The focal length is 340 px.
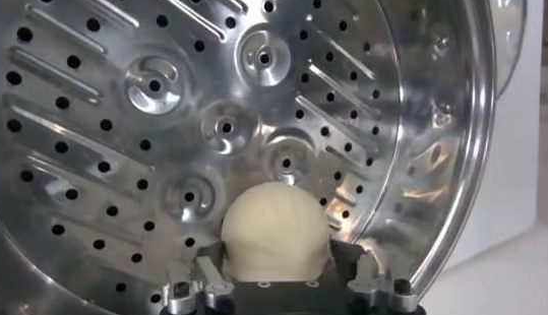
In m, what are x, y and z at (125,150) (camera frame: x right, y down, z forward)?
(-0.090, -0.004, 0.200)

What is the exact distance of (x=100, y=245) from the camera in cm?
20.9

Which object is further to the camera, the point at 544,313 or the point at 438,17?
the point at 544,313

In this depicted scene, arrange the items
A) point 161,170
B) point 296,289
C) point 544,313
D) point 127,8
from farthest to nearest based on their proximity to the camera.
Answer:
point 544,313 → point 161,170 → point 127,8 → point 296,289

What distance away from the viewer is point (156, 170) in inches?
8.23

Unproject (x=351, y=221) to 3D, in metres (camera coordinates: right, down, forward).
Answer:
(0.062, 0.052, 0.271)

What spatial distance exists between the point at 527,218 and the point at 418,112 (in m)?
0.506

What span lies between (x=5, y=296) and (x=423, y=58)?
29.0 cm

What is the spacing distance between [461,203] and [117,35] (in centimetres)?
23.3

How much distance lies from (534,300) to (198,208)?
0.502 metres

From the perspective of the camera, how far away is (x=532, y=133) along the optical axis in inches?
22.02

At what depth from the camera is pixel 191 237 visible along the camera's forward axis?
22.5cm

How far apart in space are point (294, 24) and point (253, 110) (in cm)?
6.3

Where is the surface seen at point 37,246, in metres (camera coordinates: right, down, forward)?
(-0.139, 0.052, 0.189)

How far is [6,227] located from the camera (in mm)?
180

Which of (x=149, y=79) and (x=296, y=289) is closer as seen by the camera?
(x=296, y=289)

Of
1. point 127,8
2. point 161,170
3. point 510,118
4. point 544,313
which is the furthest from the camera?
point 510,118

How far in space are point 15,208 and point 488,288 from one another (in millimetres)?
588

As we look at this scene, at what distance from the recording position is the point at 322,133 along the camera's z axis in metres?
0.251

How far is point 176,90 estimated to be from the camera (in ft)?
0.673

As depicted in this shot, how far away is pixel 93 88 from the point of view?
188 millimetres

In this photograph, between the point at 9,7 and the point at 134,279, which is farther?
the point at 134,279

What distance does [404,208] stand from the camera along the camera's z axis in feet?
0.826
